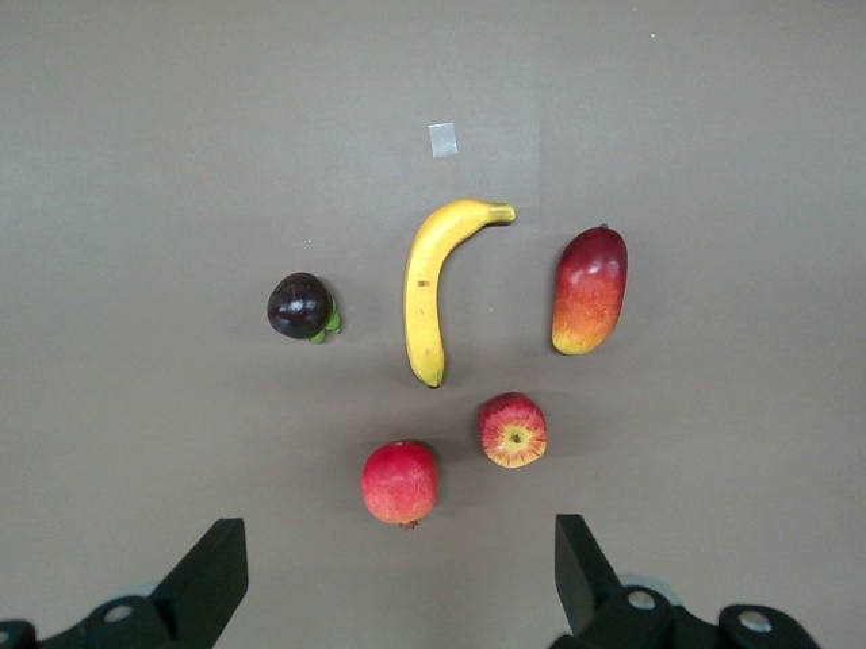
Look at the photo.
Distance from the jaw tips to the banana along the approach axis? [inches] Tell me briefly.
Approximately 12.9 inches.
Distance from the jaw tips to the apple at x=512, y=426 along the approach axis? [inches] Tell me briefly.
Approximately 12.4 inches.
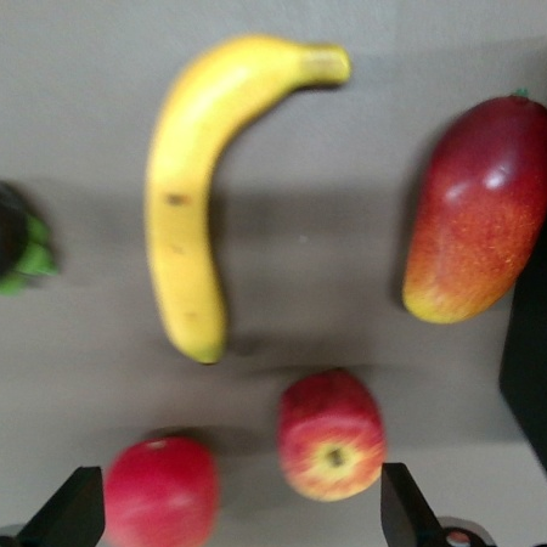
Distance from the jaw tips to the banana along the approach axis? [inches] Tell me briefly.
Approximately 2.8 inches.
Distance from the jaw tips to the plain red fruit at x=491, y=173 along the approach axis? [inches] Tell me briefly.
Approximately 2.4 inches.
